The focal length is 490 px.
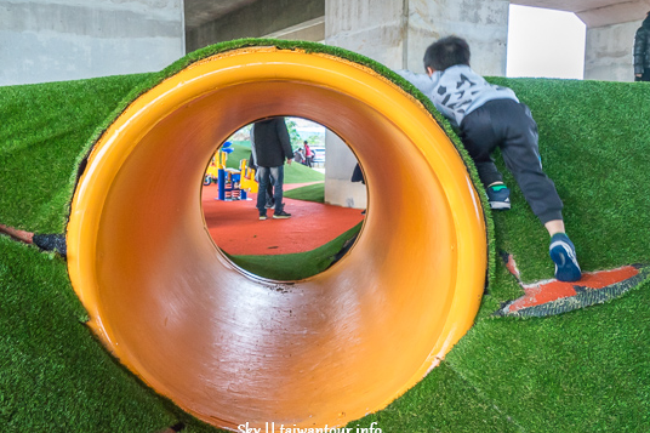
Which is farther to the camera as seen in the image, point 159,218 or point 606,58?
point 606,58

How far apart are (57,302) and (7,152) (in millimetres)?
517

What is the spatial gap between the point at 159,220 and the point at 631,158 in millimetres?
1931

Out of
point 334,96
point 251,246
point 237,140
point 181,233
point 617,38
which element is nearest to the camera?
point 334,96

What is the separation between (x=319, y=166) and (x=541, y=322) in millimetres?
16679

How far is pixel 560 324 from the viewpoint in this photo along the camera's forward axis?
4.82 ft

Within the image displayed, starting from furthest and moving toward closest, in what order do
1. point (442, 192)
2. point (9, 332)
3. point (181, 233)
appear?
point (181, 233)
point (442, 192)
point (9, 332)

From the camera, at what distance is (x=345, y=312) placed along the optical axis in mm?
2335

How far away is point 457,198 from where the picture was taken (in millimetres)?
1428

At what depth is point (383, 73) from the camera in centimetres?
142

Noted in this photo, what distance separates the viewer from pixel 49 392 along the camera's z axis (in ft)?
3.87

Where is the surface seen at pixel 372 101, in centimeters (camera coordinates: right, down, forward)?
(13, -33, 141)

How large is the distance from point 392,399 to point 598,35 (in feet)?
31.1

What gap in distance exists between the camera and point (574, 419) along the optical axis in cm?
129

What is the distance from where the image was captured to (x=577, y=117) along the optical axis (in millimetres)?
2024

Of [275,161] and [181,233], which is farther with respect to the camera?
[275,161]

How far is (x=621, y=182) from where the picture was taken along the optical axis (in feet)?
6.20

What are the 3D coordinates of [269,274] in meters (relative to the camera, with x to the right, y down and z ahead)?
(-0.35, 0.37, 3.15)

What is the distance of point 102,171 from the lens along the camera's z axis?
54.7 inches

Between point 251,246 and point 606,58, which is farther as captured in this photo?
point 606,58

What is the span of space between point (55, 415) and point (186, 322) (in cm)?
84

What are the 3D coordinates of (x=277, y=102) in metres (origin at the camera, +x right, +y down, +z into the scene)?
(-0.23, -0.55, 2.40)

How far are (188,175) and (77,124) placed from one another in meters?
0.99
